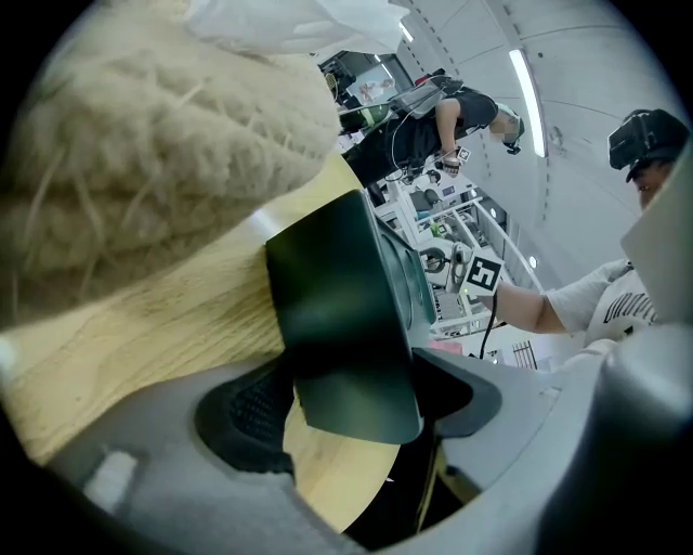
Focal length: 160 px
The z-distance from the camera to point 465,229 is 2236 millimeters.
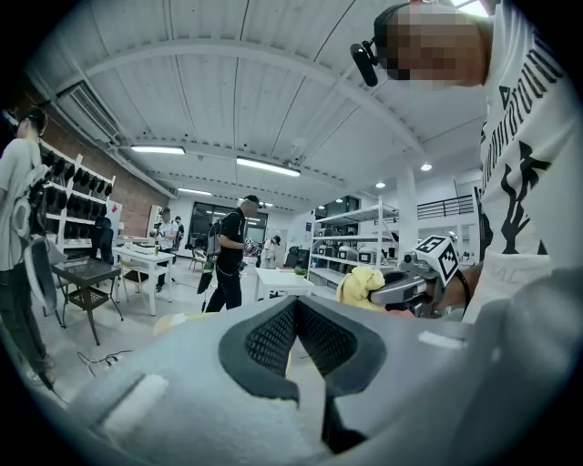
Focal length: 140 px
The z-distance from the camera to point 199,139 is 2140 millimeters.
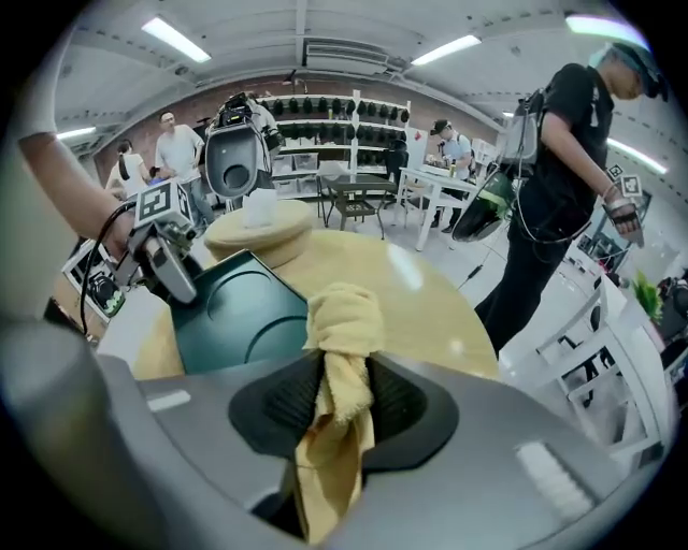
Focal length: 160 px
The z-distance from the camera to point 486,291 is 1321 millimeters.
